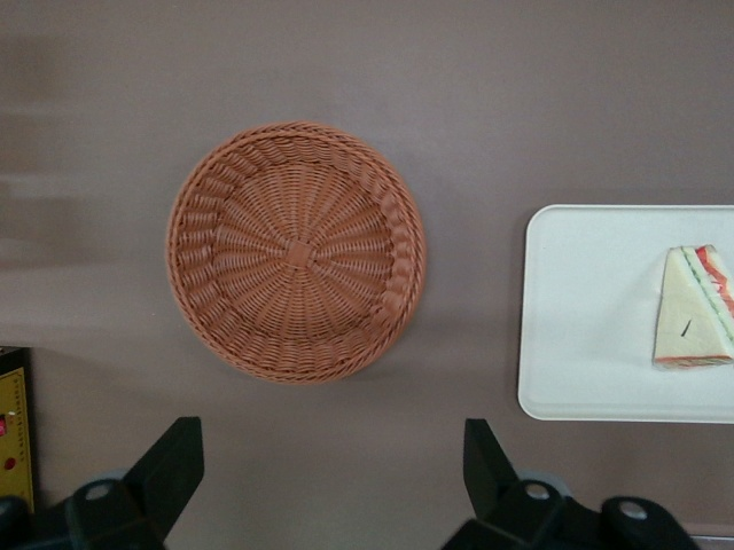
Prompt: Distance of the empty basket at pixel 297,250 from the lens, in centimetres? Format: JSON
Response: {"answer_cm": 53.4}

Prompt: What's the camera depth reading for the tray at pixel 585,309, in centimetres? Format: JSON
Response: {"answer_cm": 54.0}

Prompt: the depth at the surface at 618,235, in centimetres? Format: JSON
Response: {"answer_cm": 52.5}

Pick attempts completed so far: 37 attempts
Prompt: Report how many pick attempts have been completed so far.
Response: So far, 37 pick attempts have been completed.

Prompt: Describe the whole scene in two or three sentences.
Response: A round, brown woven basket sits empty on a plain greyish surface, with a white tray holding a sandwich wedge to its right. Two black gripper fingers reach in from the bottom edge, and part of a yellow and black object with red details shows at the left edge.

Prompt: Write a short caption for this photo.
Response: Wicker basket beside a sandwich on a tray

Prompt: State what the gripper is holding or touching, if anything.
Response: Nothing

